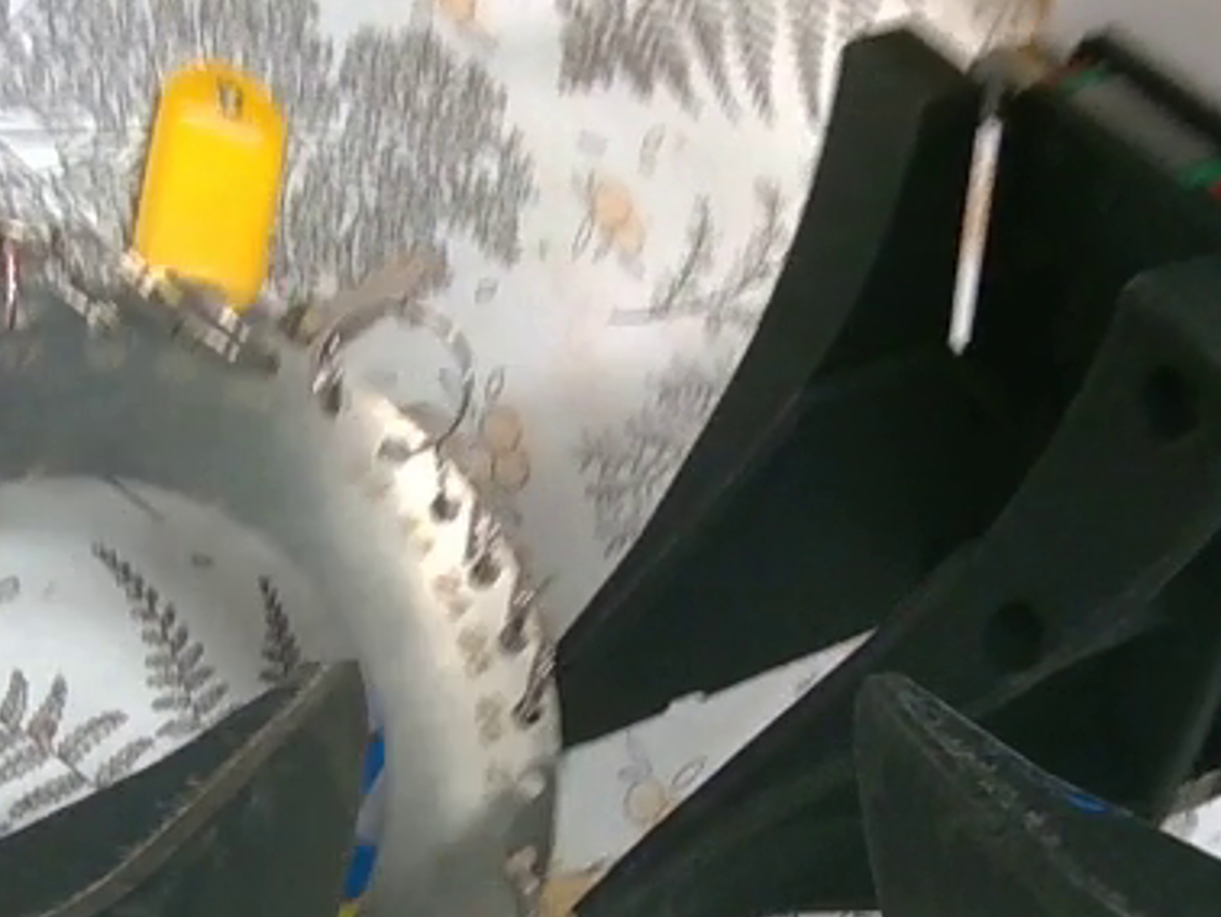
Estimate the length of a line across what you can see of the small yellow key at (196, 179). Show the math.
Physical size ≈ 2.2 cm
Opposite edges: (148, 170), (281, 196)
Size in pixels = √((281 − 148)² + (196 − 170)²) = 136 px
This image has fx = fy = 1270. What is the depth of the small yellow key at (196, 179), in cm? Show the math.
Depth = focal length × physical size ÷ size in pixels = 1270 × 2.2 ÷ 136 = 20.5 cm
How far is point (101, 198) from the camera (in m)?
0.208
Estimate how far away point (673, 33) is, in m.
0.296
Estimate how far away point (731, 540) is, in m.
0.189
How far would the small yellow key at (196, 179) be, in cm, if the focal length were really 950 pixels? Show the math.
Depth = focal length × physical size ÷ size in pixels = 950 × 2.2 ÷ 136 = 15.4 cm
